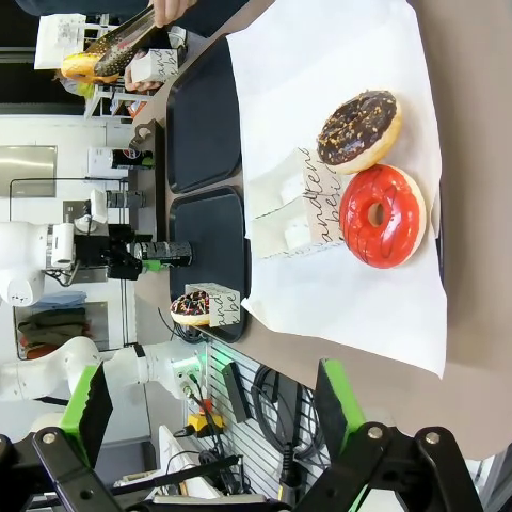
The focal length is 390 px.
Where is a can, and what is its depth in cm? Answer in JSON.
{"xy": [170, 253], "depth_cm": 75.9}
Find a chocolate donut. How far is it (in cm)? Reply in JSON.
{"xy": [360, 133], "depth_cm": 29.9}
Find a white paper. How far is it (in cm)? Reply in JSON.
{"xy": [312, 53], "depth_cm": 38.8}
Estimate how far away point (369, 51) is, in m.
0.316
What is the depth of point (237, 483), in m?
0.950
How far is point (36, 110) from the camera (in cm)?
380.2
